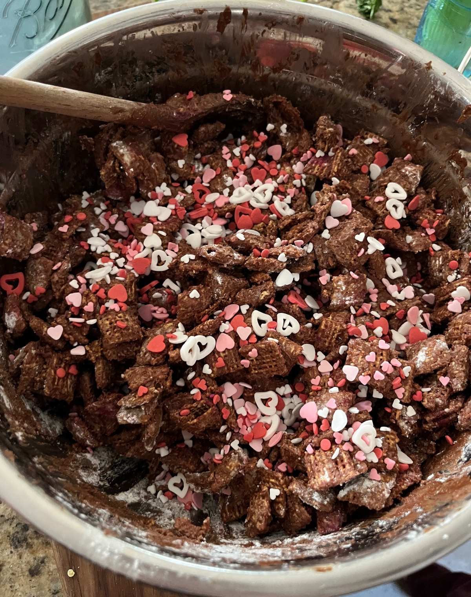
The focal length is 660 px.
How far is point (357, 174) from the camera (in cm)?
31.6
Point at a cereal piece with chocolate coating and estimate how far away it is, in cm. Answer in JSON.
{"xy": [331, 468], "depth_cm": 24.5}
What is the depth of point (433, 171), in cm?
30.6
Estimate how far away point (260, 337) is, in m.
0.273
